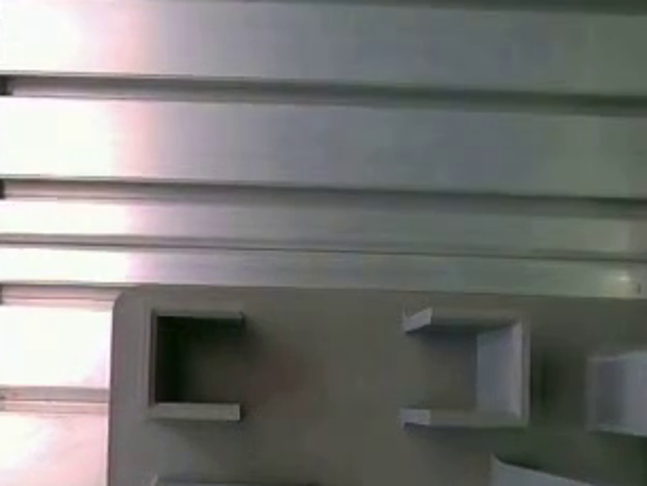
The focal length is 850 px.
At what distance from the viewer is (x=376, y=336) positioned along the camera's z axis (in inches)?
12.41

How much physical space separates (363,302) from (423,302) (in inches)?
0.88

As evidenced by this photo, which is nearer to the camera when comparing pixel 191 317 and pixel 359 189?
pixel 191 317

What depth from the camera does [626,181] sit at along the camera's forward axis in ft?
1.12

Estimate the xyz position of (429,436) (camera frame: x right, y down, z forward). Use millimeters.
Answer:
(39, 71, 311)

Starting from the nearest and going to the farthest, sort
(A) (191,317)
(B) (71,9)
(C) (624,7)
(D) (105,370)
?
1. (A) (191,317)
2. (D) (105,370)
3. (B) (71,9)
4. (C) (624,7)

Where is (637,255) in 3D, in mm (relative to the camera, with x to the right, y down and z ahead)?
(119, 6, 338)

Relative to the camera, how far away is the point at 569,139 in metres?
0.34

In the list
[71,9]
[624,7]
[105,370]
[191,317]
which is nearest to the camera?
[191,317]

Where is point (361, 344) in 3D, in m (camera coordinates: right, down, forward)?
(0.014, 0.038, 0.314)

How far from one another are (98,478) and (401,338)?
124 mm

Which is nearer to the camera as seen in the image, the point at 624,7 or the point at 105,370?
the point at 105,370

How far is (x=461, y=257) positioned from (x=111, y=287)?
0.436 feet

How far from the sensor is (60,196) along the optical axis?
317 mm

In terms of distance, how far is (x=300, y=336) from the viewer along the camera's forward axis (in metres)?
0.31

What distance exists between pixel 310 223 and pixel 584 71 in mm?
121

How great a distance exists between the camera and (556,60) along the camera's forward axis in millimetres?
347

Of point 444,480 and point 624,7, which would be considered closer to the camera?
point 444,480

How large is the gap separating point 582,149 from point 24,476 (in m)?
0.25

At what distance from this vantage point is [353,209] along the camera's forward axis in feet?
1.08

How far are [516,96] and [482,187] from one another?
0.125 ft

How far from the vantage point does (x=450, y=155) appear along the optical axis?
0.34 metres

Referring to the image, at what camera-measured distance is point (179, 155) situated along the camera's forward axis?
1.061 feet
